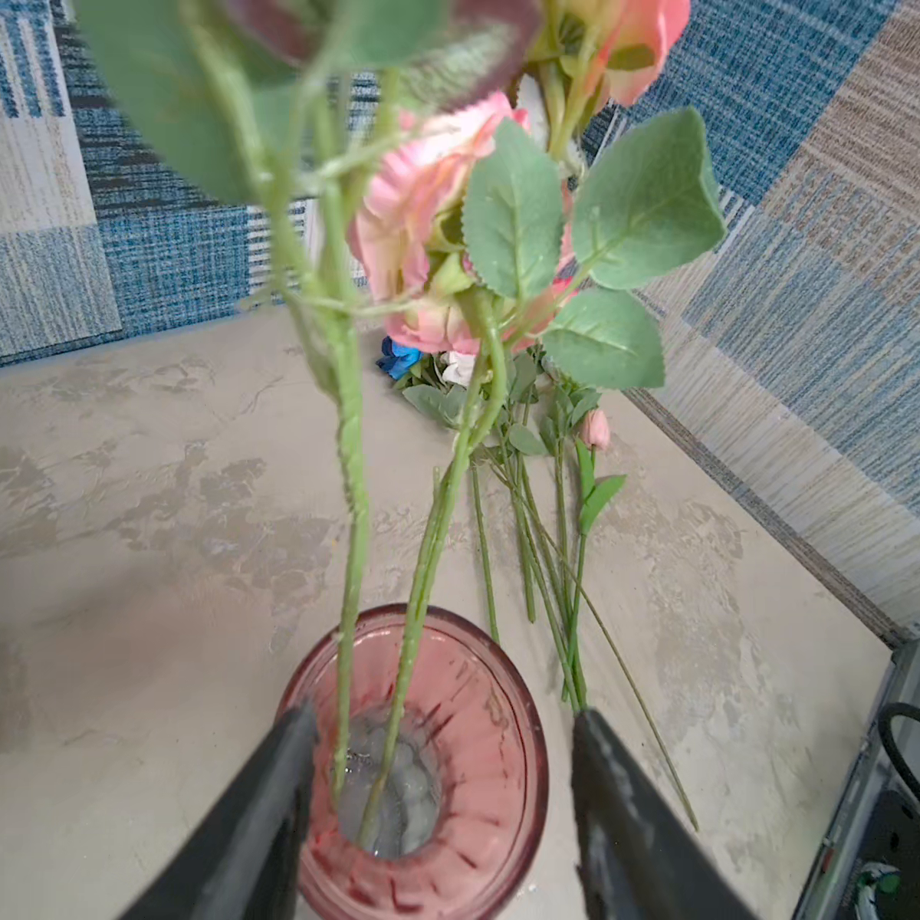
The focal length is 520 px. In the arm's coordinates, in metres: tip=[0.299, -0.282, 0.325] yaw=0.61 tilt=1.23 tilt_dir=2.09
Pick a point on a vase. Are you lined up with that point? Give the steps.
Vase: pixel (465, 800)
Spot straight below the gripper: (355, 842)
Gap right in the picture ≈ 0.045 m
Gap up in the picture ≈ 0.017 m
Picture right, in the arm's axes = (cos(yaw), sin(yaw)) = (cos(0.61), sin(0.61)) = (0.820, 0.573)
Picture up, in the arm's axes = (-sin(yaw), cos(yaw)) = (-0.573, 0.820)
Move = gap right * picture right + gap up * picture up = 0.045 * (0.820, 0.573) + 0.017 * (-0.573, 0.820) = (0.027, 0.040) m
Goal = tip + move = (0.299, -0.282) + (0.027, 0.040) = (0.326, -0.242) m
Length of the move = sqrt(0.027^2 + 0.040^2) = 0.048 m
Lined up (within 0.02 m)? 0.048 >= 0.02, so no
